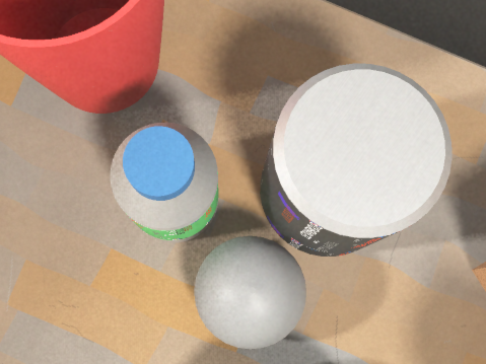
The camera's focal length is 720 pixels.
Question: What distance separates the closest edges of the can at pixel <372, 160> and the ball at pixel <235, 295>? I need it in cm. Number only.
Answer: 0.6

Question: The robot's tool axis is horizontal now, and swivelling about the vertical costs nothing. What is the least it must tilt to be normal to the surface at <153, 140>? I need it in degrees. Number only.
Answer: 90

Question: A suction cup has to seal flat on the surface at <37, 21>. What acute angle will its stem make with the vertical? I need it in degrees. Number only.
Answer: 83

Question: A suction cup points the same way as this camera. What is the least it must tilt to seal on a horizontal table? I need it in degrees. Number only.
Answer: 10

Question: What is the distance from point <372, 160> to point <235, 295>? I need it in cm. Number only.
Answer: 9.4

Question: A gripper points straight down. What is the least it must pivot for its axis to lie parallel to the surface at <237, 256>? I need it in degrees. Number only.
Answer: 50

